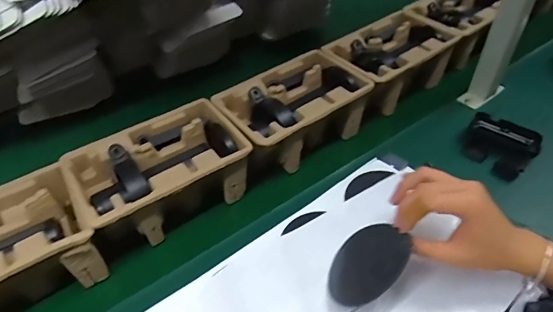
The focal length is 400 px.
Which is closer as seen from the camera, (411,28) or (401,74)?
(401,74)

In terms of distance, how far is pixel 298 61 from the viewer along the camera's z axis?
2.259 ft

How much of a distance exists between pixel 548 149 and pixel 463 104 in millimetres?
293

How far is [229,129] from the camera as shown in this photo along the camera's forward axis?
1.889 ft

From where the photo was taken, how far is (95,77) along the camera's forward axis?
756mm

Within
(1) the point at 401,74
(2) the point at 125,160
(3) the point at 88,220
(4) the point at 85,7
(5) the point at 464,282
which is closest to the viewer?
(5) the point at 464,282

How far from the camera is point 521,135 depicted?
2.120 feet

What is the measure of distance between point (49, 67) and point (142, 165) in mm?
335

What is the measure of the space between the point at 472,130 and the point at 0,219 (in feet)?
2.29

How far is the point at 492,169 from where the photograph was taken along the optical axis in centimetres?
62.0

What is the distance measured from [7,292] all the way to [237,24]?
685 millimetres

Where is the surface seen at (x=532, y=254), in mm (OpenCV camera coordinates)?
(237, 91, 373)

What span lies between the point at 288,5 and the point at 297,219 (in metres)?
0.59

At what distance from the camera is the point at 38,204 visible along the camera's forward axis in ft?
1.67

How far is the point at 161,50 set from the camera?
834mm

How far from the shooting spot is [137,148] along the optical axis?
554 millimetres

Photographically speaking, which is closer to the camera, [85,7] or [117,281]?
[117,281]

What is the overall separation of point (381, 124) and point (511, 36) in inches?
11.45

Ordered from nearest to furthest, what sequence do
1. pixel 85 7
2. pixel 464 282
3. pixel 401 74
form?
pixel 464 282 < pixel 401 74 < pixel 85 7

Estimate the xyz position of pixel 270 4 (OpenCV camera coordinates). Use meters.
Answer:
(-0.013, -0.328, 0.871)

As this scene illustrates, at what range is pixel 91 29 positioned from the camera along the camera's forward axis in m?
0.77

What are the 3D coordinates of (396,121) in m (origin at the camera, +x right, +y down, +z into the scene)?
(0.222, -0.063, 0.740)

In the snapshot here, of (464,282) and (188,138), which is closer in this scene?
(464,282)
